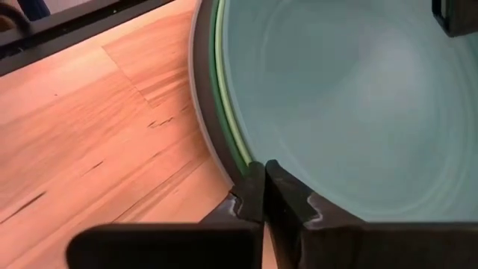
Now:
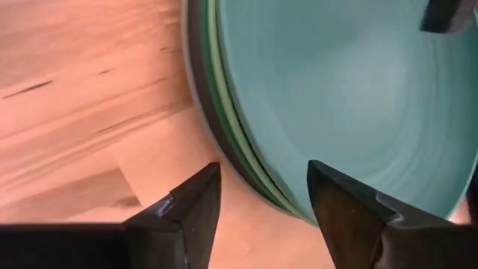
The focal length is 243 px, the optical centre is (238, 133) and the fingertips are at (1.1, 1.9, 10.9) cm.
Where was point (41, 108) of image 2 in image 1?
[38, 224]
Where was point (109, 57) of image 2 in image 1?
[99, 148]
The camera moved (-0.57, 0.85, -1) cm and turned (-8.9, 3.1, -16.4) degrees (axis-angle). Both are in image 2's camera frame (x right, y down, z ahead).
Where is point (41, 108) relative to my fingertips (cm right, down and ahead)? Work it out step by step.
Same point in image 1: (38, 224)
Lens distortion: small
Corrected for the turn = (38, 224) rotated by (8.9, -3.1, 16.4) degrees = (8, 125)
Disparity in x = 8 − 41 = -33 px
Pixels from centre = 8 − 238 = -230 px
Depth = (focal length × move right − pixels from centre × move ahead) ÷ disparity = (243 × (-0.57) − (-230) × (-1)) ÷ (-33) = (-138.51 − 230) ÷ (-33) = -368.51 ÷ (-33) = 11.2 cm
Right of the camera = (x − centre x) × depth ÷ focal length = (41 − 238) × 11.2 ÷ 243 = -9.1 cm
Down from the camera = (y − centre y) × depth ÷ focal length = (108 − 133) × 11.2 ÷ 243 = -1.2 cm
Offset = (right, down, depth) − fingertips = (-9.1, -1.2, 11.2) − (1.1, 1.9, 10.9) = (-10.2, -3.1, 0.3) cm
Between the fingers? no
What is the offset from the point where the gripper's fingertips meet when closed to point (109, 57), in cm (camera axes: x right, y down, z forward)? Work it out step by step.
Same point in image 1: (99, 148)
Lens distortion: small
Corrected for the turn = (99, 148) rotated by (8.9, -3.1, 16.4) degrees = (86, 67)
Disparity in x = 86 − 109 = -23 px
Pixels from centre = 86 − 238 = -152 px
Depth = (focal length × move right − pixels from centre × move ahead) ÷ disparity = (243 × (-0.57) − (-152) × (-1)) ÷ (-23) = (-138.51 − 152) ÷ (-23) = -290.51 ÷ (-23) = 12.6 cm
Right of the camera = (x − centre x) × depth ÷ focal length = (109 − 238) × 12.6 ÷ 243 = -6.7 cm
Down from the camera = (y − centre y) × depth ÷ focal length = (57 − 133) × 12.6 ÷ 243 = -3.9 cm
Offset = (right, down, depth) − fingertips = (-6.7, -3.9, 12.6) − (1.1, 1.9, 10.9) = (-7.8, -5.8, 1.7) cm
Between the fingers? no
